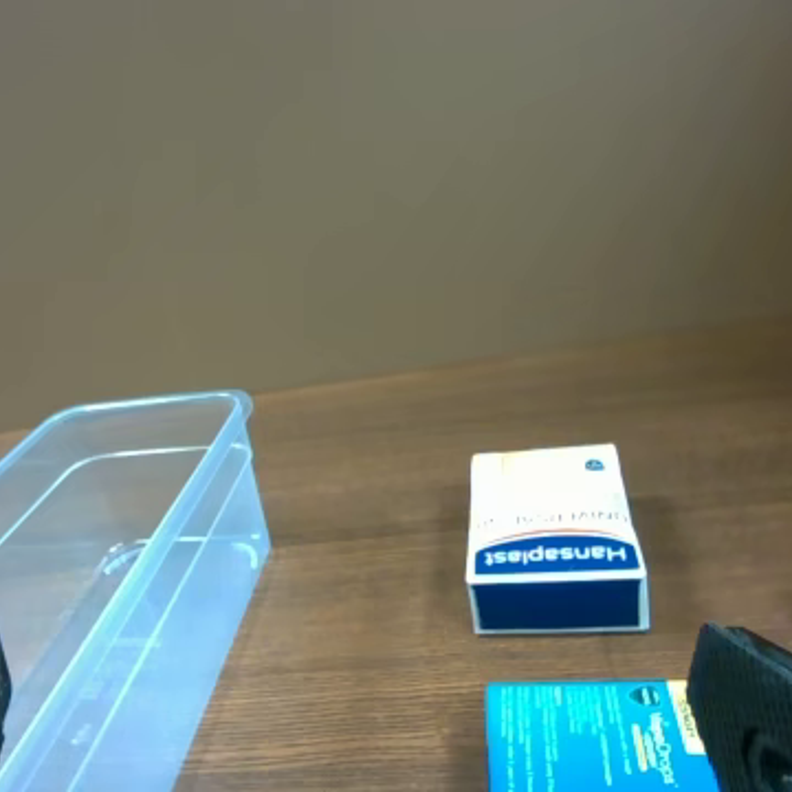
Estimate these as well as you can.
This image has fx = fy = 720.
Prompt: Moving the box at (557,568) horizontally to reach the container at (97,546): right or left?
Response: left

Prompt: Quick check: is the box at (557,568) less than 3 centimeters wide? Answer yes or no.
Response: no

